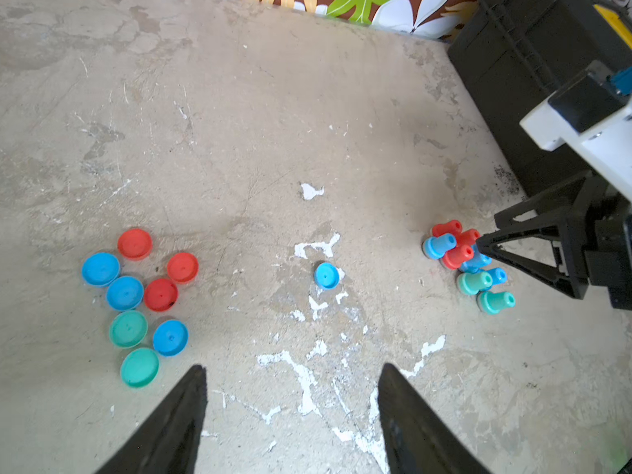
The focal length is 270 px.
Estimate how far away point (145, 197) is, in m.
0.264
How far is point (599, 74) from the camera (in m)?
0.175
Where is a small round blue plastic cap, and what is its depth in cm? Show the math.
Location: (101, 265)
Edge pixels: (101, 252), (101, 286)
Span in the image = 286 − 252 = 34 px
Actual span ≈ 2.6 cm
Depth = focal length × actual span / span in the image = 270 × 2.6 / 34 = 20.6 cm
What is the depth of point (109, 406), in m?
0.198
